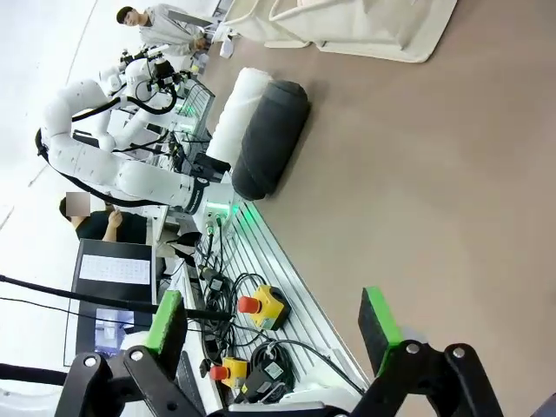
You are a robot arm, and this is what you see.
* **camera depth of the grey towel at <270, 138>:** 0.494 metres
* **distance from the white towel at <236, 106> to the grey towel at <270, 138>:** 0.188 metres
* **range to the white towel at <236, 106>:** 0.632 metres
